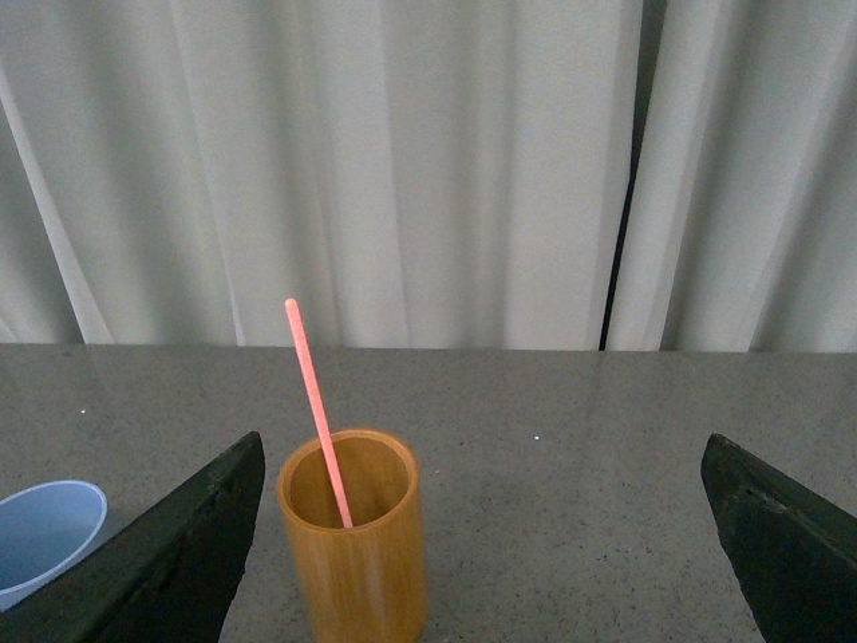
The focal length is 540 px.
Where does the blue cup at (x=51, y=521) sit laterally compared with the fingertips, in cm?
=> Left by 24.7 cm.
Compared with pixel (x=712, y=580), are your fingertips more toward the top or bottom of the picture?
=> Top.
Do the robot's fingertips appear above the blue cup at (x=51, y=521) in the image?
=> Yes.
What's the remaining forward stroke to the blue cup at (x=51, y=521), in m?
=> 0.151 m.
